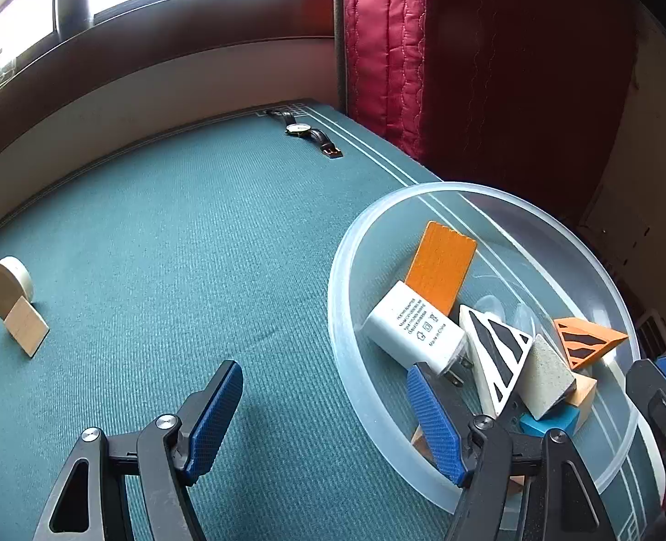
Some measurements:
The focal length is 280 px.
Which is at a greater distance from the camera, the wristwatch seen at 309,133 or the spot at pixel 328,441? Looks like the wristwatch seen at 309,133.
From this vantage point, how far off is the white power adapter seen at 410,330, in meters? Estimated at 0.122 m.
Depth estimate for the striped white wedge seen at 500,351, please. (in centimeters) Roughly 10.8 cm.
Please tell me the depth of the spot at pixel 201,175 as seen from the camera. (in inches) Around 10.1 in.
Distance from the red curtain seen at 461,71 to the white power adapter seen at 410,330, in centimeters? Approximately 30.5 cm.
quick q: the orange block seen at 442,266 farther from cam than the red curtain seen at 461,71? no
